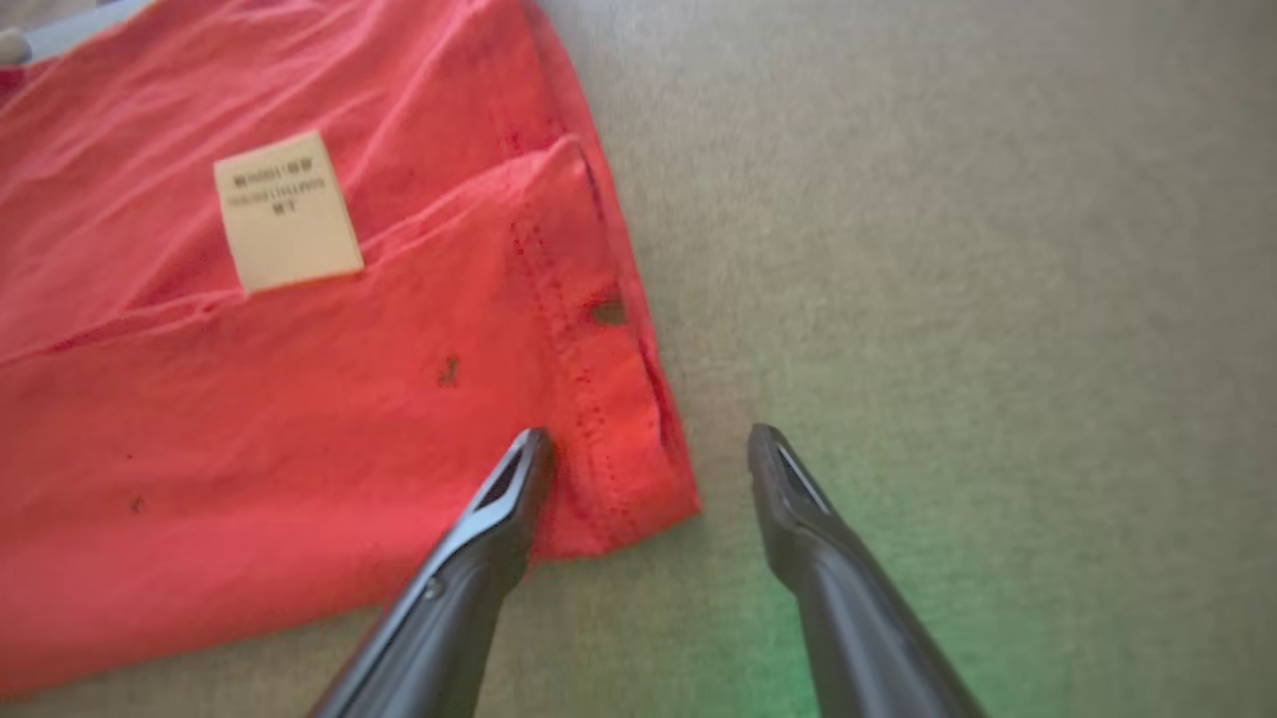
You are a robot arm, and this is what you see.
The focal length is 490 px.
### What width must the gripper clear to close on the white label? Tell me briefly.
2.9 cm, roughly.

